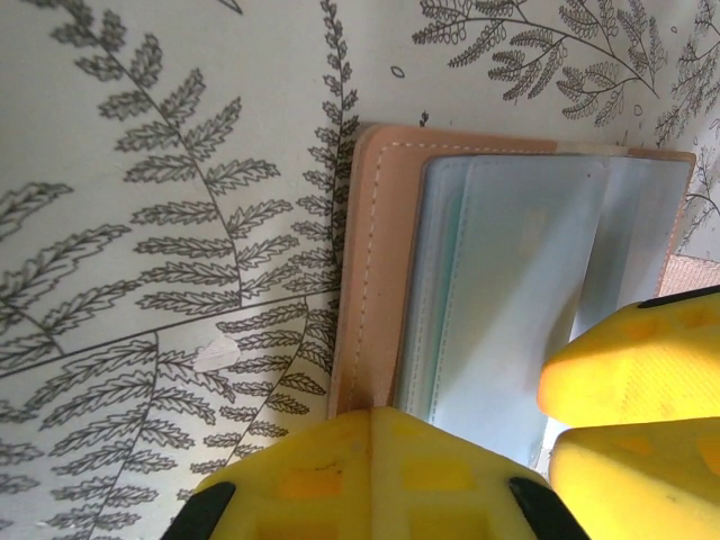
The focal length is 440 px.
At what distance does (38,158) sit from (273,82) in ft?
0.104

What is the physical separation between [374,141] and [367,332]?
0.035 m

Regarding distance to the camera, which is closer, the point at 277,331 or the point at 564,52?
the point at 277,331

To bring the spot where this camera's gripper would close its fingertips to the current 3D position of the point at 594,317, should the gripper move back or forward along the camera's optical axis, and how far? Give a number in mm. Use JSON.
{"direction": "forward", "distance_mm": 55}

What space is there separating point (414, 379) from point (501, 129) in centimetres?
5.9

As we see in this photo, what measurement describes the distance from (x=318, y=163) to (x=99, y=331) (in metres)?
0.041

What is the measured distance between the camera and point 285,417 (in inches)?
3.29

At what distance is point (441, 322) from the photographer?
3.65 inches

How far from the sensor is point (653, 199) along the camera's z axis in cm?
15.0

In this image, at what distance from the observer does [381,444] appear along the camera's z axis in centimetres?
7.4

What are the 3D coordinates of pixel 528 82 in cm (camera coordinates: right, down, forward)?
(3.8, -4.3, 10.0)

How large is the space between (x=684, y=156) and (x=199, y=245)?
0.176 metres

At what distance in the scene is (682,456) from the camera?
7.2 cm

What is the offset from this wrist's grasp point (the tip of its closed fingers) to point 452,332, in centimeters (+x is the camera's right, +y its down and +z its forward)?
(1.8, -2.1, 0.2)

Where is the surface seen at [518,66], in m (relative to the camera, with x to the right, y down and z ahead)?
(0.034, -0.045, 0.096)

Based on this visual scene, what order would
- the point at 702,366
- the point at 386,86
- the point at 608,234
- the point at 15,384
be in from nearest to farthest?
1. the point at 15,384
2. the point at 386,86
3. the point at 702,366
4. the point at 608,234

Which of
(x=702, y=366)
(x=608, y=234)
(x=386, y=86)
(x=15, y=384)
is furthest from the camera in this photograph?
(x=608, y=234)

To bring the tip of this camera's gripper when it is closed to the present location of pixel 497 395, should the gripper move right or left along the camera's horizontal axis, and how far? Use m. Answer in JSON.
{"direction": "right", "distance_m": 0.034}

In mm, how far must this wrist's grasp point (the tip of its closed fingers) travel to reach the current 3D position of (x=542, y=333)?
58

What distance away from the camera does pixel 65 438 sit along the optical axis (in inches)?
2.37

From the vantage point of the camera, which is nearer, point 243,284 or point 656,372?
point 243,284

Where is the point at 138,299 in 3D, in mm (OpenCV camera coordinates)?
(-32, 4, 61)

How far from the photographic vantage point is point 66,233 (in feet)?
0.176

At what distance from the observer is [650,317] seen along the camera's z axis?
11.6 centimetres

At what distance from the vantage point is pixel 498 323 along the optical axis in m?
0.106

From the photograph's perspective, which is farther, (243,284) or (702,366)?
(702,366)
